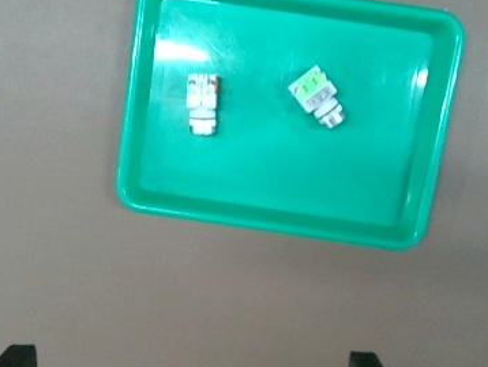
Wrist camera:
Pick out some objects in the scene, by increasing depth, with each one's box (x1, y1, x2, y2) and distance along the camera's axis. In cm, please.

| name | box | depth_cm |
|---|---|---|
| white plastic connector | [187, 74, 219, 135] | 53.9 |
| white plastic connector | [289, 65, 345, 128] | 54.3 |

